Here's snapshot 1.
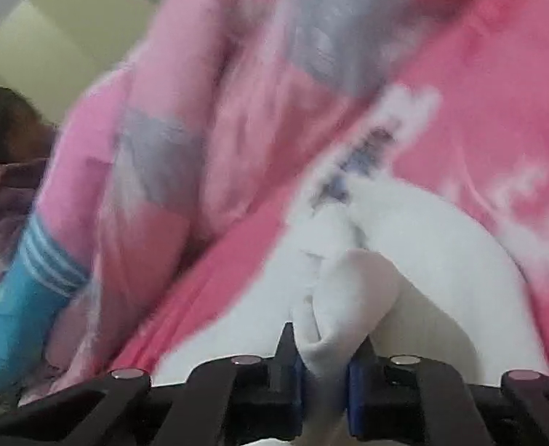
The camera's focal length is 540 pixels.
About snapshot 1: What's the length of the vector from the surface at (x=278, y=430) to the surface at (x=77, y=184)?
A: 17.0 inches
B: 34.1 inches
B

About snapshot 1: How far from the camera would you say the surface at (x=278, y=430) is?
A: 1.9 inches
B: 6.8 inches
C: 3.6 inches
C

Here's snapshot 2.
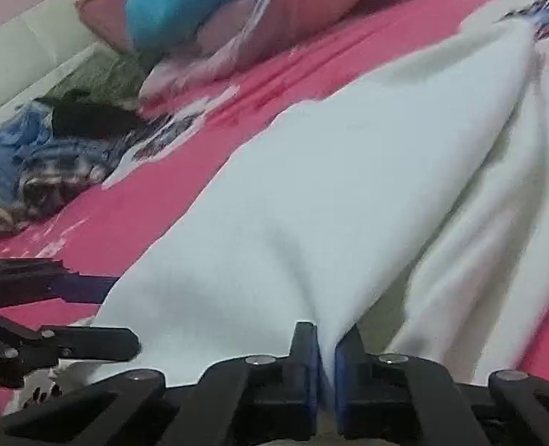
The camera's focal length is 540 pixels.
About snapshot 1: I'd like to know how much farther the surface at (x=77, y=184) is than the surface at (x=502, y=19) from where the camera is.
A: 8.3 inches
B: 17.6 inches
B

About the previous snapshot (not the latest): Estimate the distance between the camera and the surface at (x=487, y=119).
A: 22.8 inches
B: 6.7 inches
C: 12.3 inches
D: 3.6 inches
C

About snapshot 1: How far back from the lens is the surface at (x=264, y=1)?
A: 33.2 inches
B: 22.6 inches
A

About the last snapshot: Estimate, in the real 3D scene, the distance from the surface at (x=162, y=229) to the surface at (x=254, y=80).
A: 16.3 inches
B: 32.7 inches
A

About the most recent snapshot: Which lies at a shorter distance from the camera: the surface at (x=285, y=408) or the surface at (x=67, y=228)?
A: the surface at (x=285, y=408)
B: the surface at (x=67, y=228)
A

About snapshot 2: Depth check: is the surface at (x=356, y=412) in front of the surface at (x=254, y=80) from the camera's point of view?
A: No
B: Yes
B

